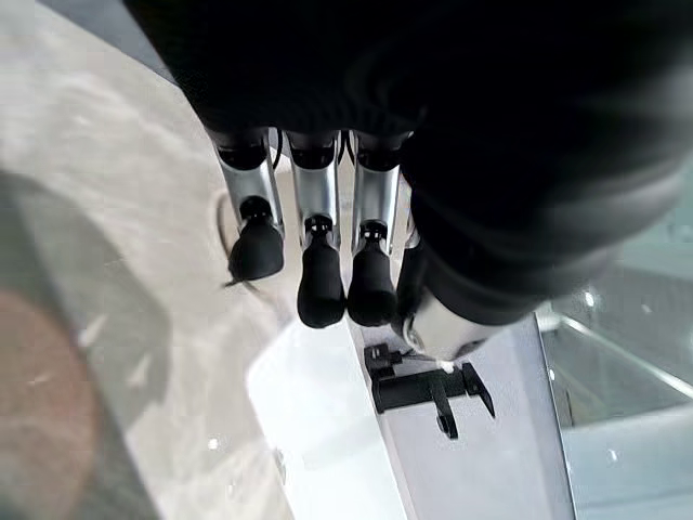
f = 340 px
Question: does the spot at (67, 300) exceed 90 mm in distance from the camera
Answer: yes

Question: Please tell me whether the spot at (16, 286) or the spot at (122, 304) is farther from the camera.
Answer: Depth comparison of the spot at (16, 286) and the spot at (122, 304): the farther is the spot at (122, 304).

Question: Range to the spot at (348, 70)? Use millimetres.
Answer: The distance from the camera to the spot at (348, 70) is 62 mm.

